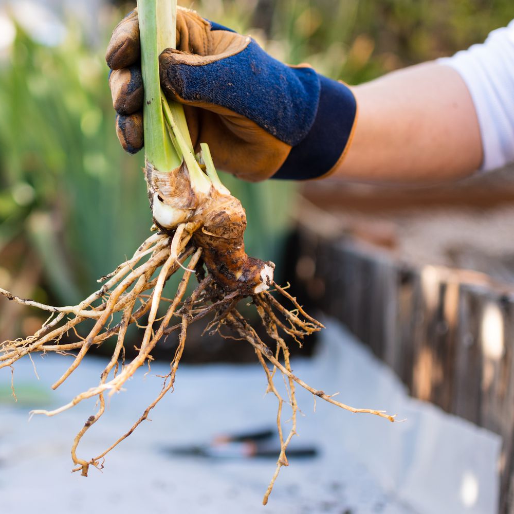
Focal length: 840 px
- the gardening glove at 235,102 z-depth: 0.46 metres
